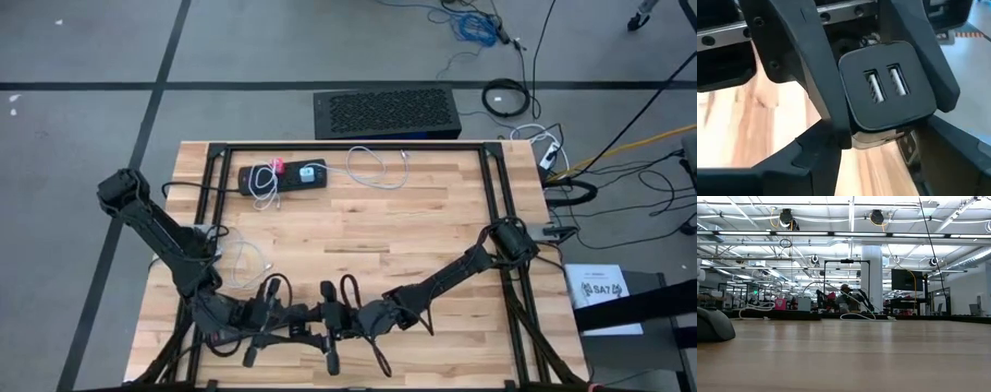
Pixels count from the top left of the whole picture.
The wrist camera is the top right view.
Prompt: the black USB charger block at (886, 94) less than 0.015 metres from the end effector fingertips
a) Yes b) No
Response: b

